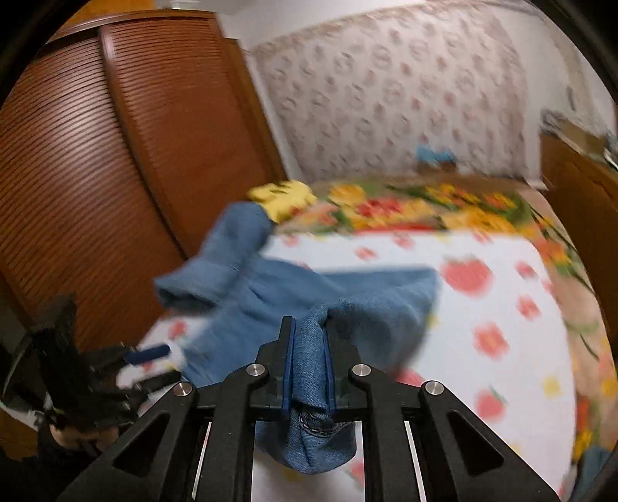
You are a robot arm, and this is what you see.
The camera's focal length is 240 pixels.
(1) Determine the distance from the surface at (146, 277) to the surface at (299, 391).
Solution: The distance is about 831 millimetres.
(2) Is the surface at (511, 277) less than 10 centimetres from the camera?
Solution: no
